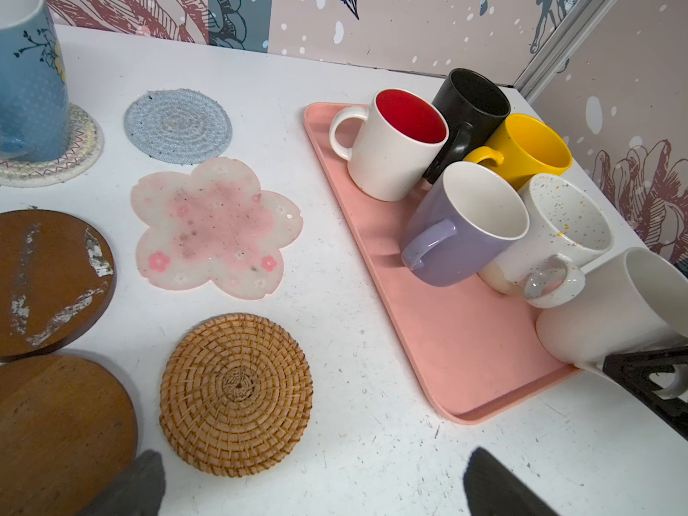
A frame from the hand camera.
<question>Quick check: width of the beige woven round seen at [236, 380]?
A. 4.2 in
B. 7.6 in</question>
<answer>A. 4.2 in</answer>
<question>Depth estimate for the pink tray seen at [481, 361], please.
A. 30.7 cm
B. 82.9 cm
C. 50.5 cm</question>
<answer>A. 30.7 cm</answer>
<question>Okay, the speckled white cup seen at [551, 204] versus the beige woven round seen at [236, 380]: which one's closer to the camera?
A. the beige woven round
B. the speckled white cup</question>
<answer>A. the beige woven round</answer>
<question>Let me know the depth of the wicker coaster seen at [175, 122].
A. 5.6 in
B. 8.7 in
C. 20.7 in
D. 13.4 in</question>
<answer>D. 13.4 in</answer>
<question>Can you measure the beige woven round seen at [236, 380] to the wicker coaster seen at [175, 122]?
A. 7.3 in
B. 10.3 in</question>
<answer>B. 10.3 in</answer>
